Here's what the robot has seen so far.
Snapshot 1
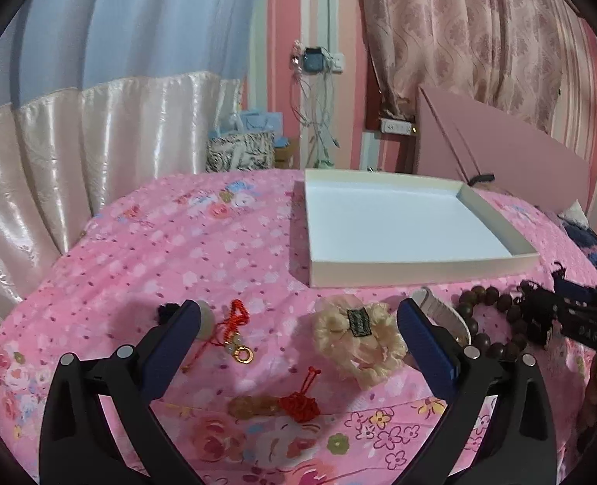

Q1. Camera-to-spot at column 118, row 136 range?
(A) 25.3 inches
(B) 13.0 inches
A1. B

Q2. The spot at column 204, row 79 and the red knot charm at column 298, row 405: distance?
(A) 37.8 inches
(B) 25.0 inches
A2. B

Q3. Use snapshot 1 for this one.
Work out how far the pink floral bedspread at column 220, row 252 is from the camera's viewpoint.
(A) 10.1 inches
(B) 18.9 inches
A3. A

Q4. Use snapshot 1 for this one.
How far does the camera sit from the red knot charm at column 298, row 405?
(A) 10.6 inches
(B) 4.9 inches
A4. B

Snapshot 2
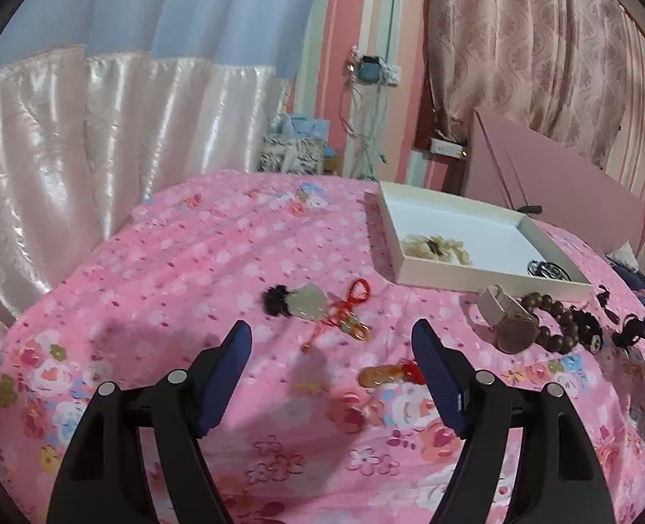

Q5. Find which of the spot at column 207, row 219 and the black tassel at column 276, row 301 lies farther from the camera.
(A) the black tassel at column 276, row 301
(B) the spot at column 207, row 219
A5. B

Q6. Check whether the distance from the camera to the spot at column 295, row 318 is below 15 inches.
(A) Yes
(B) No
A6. A

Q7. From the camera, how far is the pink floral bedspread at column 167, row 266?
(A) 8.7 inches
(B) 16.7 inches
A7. A

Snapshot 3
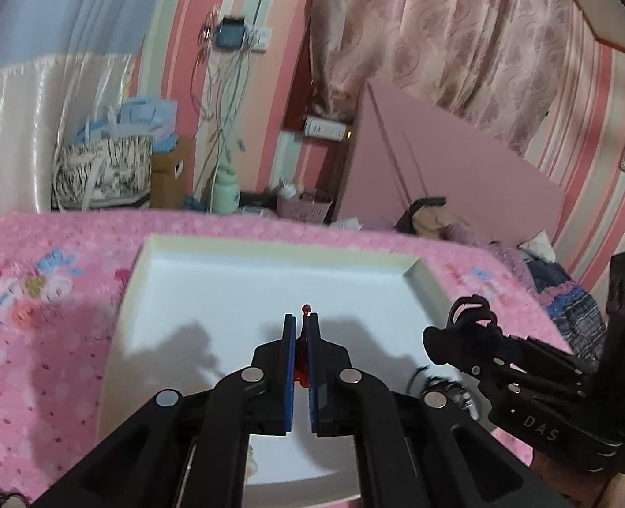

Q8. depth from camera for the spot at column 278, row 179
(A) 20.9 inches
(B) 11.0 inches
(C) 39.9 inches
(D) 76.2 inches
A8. C

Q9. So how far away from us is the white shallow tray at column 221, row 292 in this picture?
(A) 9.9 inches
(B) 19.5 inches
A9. A

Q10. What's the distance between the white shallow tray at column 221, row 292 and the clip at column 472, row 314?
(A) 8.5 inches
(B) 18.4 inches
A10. A

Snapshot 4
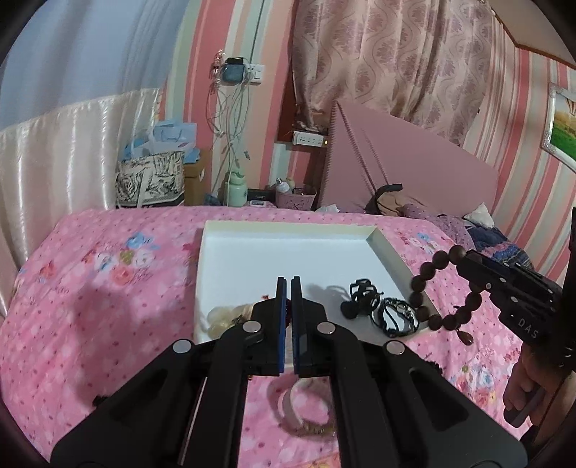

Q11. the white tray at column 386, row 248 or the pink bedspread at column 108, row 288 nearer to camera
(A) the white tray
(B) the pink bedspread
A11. B

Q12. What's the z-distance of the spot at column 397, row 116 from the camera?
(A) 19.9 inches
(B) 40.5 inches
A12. B

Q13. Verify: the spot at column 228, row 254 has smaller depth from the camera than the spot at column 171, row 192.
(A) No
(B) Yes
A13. B

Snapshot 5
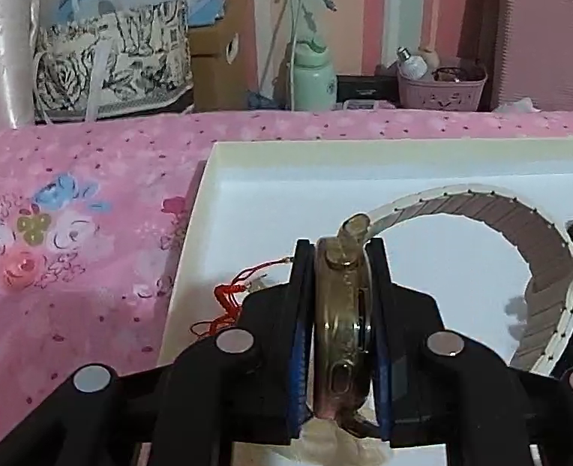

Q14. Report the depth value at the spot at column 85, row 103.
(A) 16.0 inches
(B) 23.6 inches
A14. B

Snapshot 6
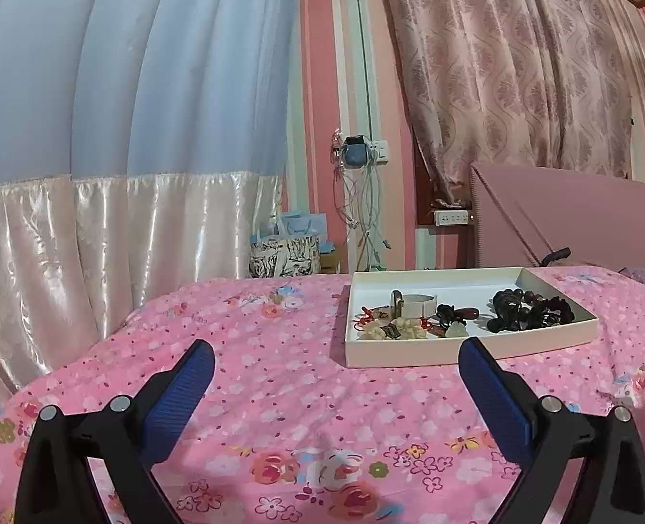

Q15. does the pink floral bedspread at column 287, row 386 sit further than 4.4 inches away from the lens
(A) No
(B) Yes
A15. B

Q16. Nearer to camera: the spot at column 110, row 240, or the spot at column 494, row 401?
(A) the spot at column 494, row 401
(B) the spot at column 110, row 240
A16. A

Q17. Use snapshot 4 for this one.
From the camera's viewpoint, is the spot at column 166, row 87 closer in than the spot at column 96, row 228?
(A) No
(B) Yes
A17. A

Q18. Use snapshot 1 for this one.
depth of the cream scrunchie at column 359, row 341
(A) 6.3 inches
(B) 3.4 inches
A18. A

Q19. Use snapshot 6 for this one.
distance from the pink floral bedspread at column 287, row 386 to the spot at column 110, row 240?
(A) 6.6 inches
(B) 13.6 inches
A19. B

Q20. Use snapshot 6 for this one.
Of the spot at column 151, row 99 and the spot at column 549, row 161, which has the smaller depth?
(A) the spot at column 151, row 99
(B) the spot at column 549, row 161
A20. A

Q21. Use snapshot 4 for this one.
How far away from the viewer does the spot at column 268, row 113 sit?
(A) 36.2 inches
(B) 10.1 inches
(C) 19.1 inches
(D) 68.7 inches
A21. A

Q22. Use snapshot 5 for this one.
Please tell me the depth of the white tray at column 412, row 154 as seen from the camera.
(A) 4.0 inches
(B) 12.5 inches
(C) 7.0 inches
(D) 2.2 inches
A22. B

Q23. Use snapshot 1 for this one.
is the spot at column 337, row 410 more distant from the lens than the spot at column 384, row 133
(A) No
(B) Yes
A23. A

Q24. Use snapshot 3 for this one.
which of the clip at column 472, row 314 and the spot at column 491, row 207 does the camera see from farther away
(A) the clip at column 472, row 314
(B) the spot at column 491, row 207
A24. B

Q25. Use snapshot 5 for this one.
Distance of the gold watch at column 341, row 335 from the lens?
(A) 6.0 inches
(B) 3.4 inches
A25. B

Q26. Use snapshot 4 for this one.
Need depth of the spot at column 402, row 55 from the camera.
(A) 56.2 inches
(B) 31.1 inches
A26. B

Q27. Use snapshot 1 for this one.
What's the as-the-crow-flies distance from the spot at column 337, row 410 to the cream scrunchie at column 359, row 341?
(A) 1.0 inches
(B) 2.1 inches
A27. B

